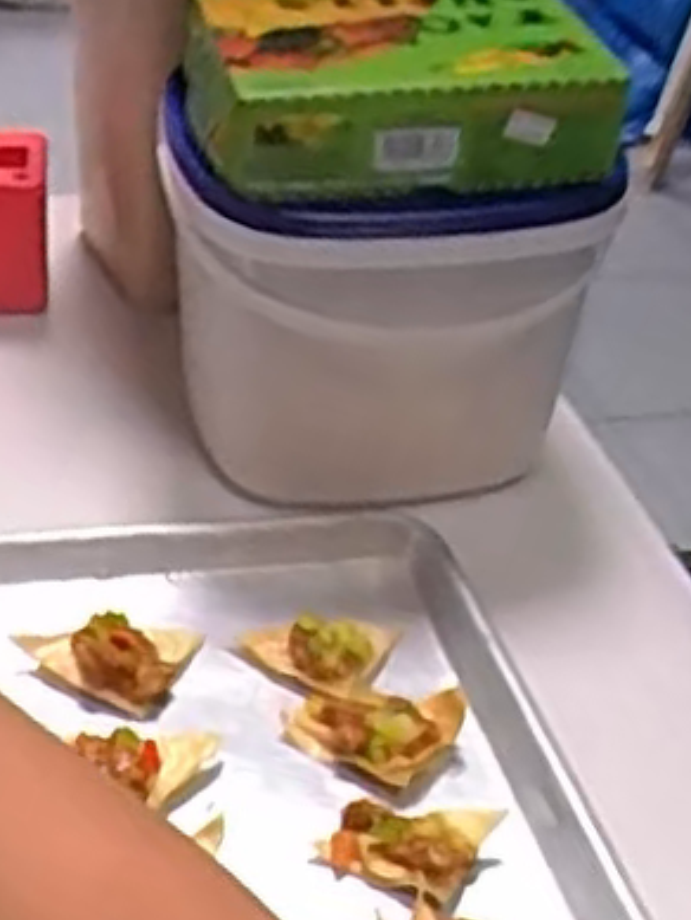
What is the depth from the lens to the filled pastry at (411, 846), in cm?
58.0
